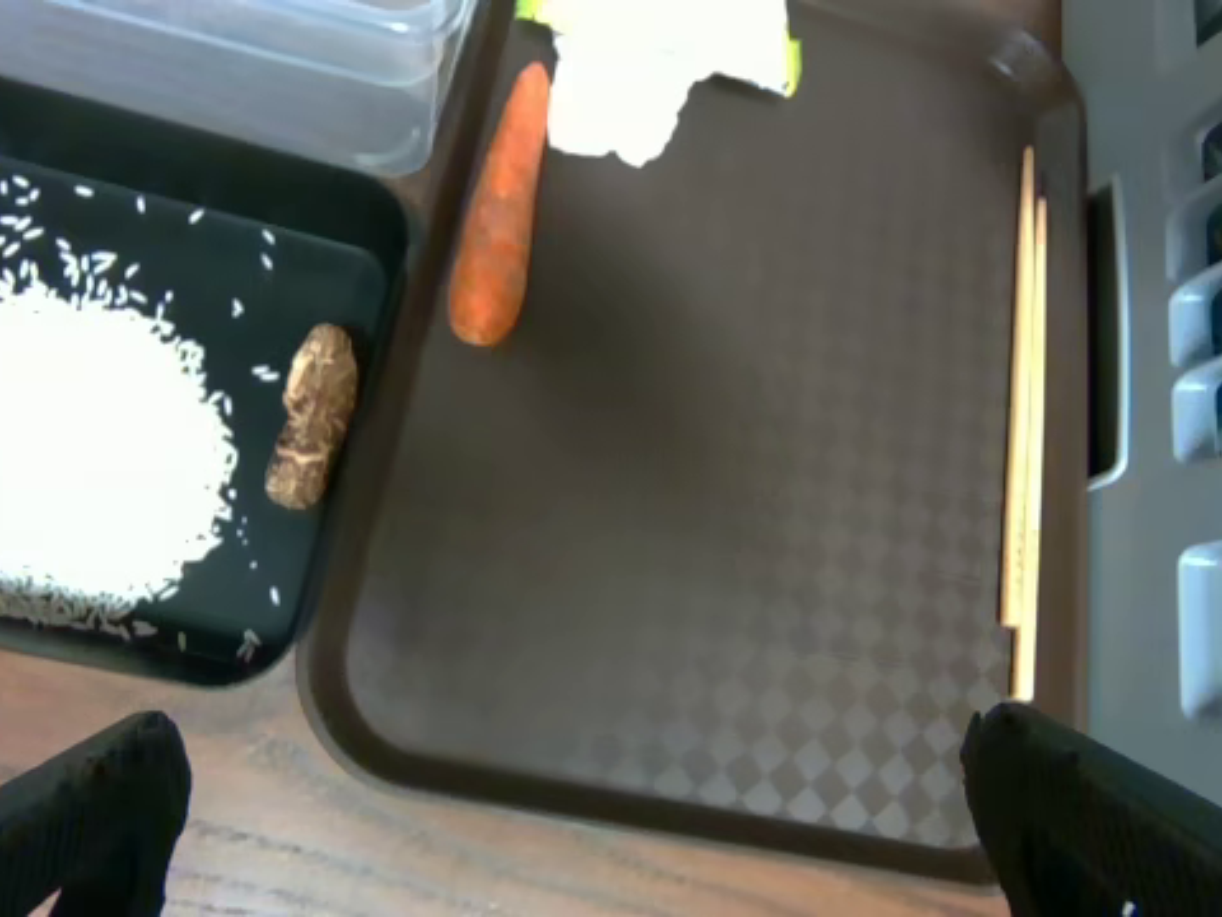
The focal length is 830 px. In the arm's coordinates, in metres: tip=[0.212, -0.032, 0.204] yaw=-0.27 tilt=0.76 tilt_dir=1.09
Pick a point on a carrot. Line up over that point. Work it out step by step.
Carrot: at (497, 238)
Going straight down, the gripper lands at: (456, 717)
Error right in the picture ≈ 0.007 m
Error up in the picture ≈ 0.188 m
Picture right, in the arm's axes = (cos(yaw), sin(yaw)) = (cos(-0.27), sin(-0.27)) = (0.964, -0.267)
Picture up, in the arm's axes = (-sin(yaw), cos(yaw)) = (0.267, 0.964)
Move = error right × picture right + error up × picture up = 0.007 × (0.964, -0.267) + 0.188 × (0.267, 0.964) = (0.057, 0.179) m
Goal = tip + move = (0.212, -0.032) + (0.057, 0.179) = (0.269, 0.147) m
Distance to move = √(0.057² + 0.179²) = 0.188 m
Lined up already (within 0.02 m)? 0.188 ≥ 0.02, so no
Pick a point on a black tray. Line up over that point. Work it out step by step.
Black tray: at (665, 638)
Going straight down, the gripper lands at: (456, 717)
Error right in the picture ≈ 0.078 m
Error up in the picture ≈ 0.029 m
Picture right, in the arm's axes = (cos(yaw), sin(yaw)) = (cos(-0.27), sin(-0.27)) = (0.964, -0.267)
Picture up, in the arm's axes = (-sin(yaw), cos(yaw)) = (0.267, 0.964)
Move = error right × picture right + error up × picture up = 0.078 × (0.964, -0.267) + 0.029 × (0.267, 0.964) = (0.083, 0.007) m
Goal = tip + move = (0.212, -0.032) + (0.083, 0.007) = (0.295, -0.025) m
Distance to move = √(0.083² + 0.007²) = 0.083 m
Lined up already (within 0.02 m)? 0.083 ≥ 0.02, so no
